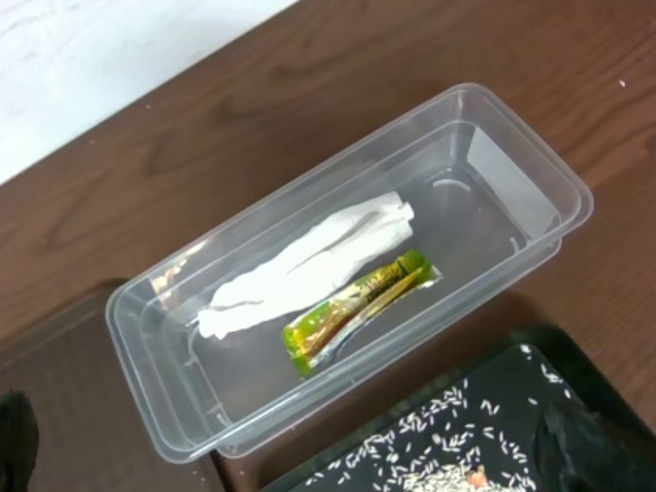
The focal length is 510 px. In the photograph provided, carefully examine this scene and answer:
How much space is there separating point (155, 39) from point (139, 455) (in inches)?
15.55

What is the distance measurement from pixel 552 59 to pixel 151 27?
38.5 cm

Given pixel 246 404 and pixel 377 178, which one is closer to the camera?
pixel 246 404

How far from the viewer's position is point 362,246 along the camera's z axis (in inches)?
16.46

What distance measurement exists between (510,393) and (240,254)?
0.230m

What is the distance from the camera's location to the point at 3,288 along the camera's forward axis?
0.478 metres

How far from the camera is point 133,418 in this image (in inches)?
16.36

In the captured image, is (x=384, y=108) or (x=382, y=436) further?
(x=384, y=108)

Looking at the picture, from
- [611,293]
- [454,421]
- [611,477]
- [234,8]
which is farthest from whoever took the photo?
[234,8]

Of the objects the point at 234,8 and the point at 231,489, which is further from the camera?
the point at 234,8

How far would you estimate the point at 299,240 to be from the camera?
421mm

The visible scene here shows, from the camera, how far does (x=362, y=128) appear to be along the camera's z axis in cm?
49.4

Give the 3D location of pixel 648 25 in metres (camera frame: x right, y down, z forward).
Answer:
(0.294, -0.203, 0.497)

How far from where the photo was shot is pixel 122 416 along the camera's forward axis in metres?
0.417

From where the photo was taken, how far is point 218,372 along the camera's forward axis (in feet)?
1.369

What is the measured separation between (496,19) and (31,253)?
52.4 cm

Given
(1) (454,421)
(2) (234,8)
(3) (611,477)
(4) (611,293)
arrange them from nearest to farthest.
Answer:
(3) (611,477) → (1) (454,421) → (4) (611,293) → (2) (234,8)

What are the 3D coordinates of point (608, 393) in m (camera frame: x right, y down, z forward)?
(0.198, 0.105, 0.377)

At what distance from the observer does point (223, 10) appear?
51.6 centimetres

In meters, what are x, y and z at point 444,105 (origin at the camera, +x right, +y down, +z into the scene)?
(0.084, -0.103, 0.381)

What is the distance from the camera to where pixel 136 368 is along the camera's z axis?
32.9 cm

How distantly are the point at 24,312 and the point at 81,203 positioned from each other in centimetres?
12.3

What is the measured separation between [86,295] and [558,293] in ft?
1.361
